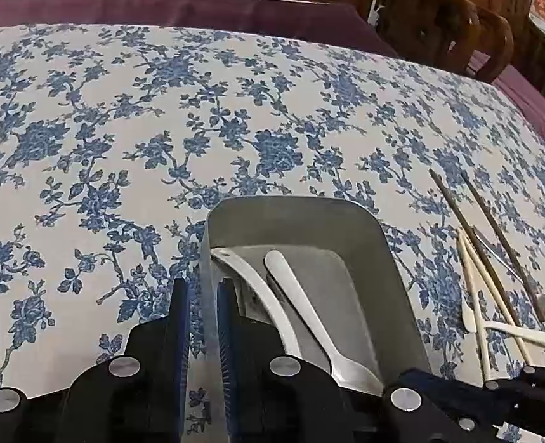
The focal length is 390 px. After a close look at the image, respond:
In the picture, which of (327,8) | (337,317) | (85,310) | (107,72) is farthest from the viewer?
(327,8)

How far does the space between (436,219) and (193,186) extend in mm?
243

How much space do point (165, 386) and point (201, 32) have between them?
1.806 feet

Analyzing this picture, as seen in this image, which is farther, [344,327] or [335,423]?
[344,327]

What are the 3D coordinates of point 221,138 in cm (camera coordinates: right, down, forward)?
(-4.9, -8.1, 37.0)

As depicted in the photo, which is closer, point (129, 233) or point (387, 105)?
point (129, 233)

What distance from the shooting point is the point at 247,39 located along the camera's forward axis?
53.8 centimetres

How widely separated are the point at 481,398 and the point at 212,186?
25.7cm

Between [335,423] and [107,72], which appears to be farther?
[107,72]

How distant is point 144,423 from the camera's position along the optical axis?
6.7 cm

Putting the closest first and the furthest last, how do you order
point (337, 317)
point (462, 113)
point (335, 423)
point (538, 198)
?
1. point (335, 423)
2. point (337, 317)
3. point (538, 198)
4. point (462, 113)

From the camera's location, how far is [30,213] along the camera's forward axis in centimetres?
25.8

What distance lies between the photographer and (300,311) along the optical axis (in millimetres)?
263

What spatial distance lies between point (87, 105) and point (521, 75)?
1.598 metres

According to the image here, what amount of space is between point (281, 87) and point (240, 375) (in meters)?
0.430

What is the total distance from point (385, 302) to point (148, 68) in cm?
36.9

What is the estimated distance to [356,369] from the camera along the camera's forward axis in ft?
0.815

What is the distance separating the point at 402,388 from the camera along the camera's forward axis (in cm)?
7.8

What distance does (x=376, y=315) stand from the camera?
266mm

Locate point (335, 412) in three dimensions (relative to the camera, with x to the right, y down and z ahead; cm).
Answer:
(1.4, 3.7, 7.0)

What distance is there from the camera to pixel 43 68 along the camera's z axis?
0.383 metres

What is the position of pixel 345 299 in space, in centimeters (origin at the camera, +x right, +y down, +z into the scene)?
(5.5, 5.8, 28.5)

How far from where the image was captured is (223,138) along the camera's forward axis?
37.1 centimetres
